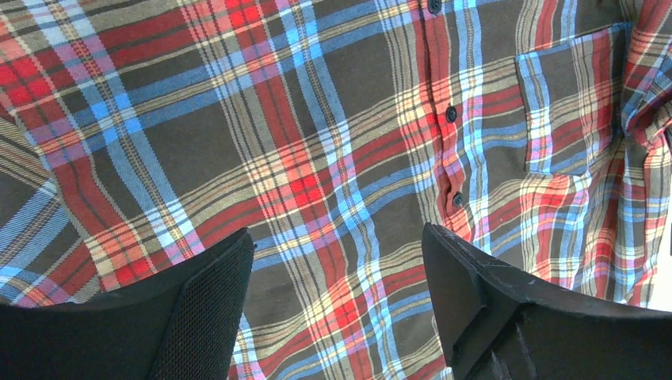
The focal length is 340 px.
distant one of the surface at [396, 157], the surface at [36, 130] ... The surface at [396, 157].
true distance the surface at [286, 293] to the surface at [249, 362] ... 63 mm.
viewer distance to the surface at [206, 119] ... 196 mm.
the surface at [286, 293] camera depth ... 248 mm.
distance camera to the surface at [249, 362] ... 256 mm.
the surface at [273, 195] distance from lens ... 223 mm.
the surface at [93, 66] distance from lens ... 169 mm.
